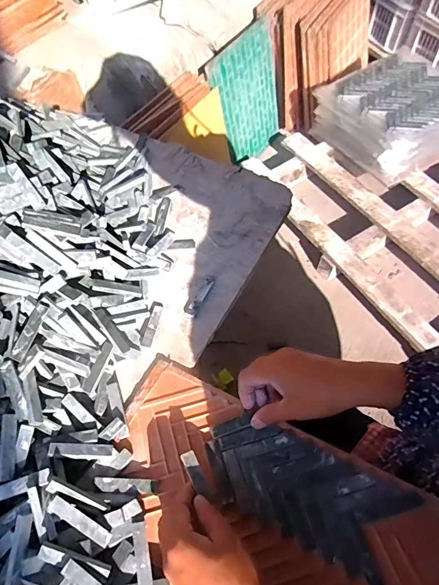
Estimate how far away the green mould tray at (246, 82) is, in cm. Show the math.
Opposite edges: (229, 42), (264, 151)
True size ≈ 33.0 cm
Apparent size = √((264 − 229)² + (151 − 42)²) = 114 px
Focal length ≈ 390 px
Depth = focal length × true size ÷ apparent size = 390 × 33.0 ÷ 114 = 112.9 cm
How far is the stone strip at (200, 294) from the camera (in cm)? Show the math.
Opposite edges: (211, 275), (188, 315)
True size ≈ 5.9 cm
Apparent size = √((211 − 188)² + (315 − 275)²) = 46 px
Depth = focal length × true size ÷ apparent size = 390 × 5.9 ÷ 46 = 50.0 cm
